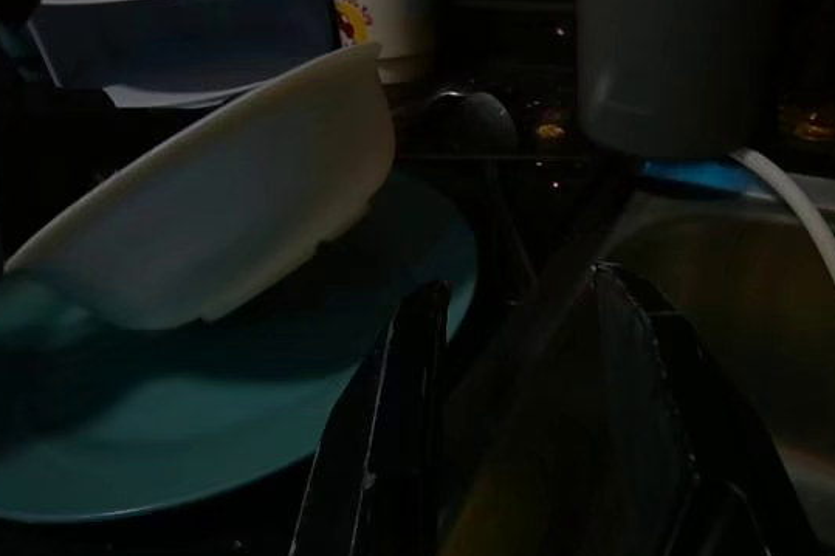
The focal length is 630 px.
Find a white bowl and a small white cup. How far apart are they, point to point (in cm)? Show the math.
White bowl: pixel (234, 202), depth ≈ 18.8 cm
Small white cup: pixel (386, 5), depth ≈ 49.3 cm
Difference across the image ≈ 15.2 cm
Depth difference = 49.3 − 18.8 = 30.5 cm
Total distance = √(difference across the image² + depth difference²) = √(15.2² + 30.5²) = 34.1 cm
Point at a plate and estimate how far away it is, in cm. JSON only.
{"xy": [107, 422], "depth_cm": 21.8}
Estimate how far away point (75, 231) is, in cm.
16.9
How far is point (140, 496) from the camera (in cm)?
18.2
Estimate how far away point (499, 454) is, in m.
0.237
